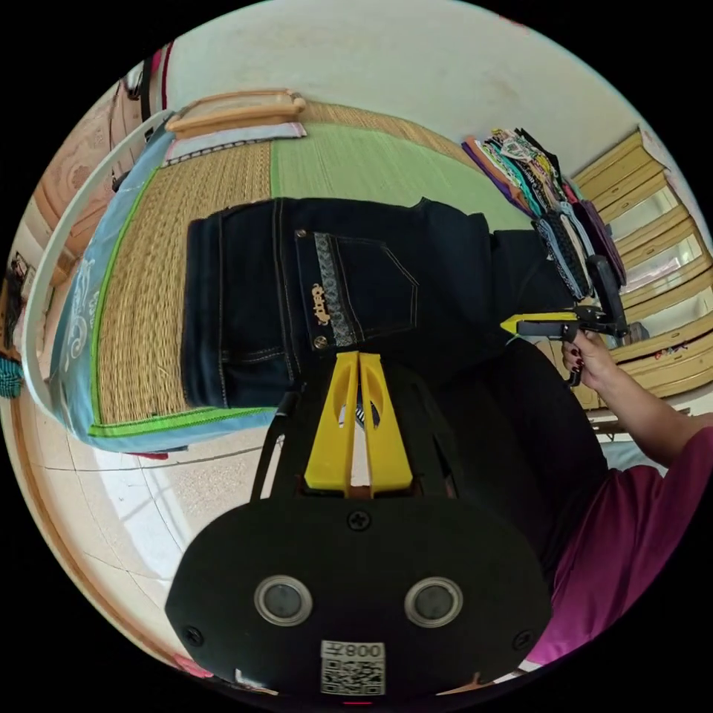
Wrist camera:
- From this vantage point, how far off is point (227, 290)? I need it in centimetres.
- 20.1 cm.
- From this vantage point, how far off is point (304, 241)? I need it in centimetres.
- 25.0 cm.
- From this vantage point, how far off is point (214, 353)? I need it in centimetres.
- 18.5 cm.
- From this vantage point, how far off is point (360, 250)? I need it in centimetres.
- 28.7 cm.
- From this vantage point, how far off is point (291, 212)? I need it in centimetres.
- 24.0 cm.
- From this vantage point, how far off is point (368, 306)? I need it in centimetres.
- 27.2 cm.
